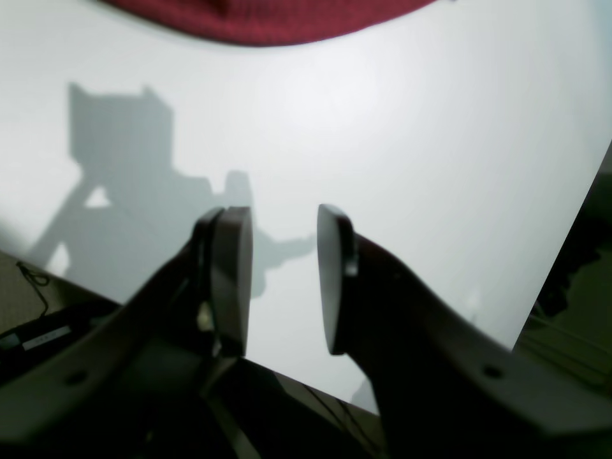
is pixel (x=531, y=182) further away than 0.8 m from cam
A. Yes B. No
B
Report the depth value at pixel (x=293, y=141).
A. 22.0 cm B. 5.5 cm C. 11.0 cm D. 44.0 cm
A
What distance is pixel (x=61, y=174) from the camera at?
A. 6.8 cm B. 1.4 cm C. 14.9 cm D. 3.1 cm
C
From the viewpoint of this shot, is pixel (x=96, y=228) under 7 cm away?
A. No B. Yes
A
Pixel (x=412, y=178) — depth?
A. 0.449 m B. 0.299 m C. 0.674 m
B
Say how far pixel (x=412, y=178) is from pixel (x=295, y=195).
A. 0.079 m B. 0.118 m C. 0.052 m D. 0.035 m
B
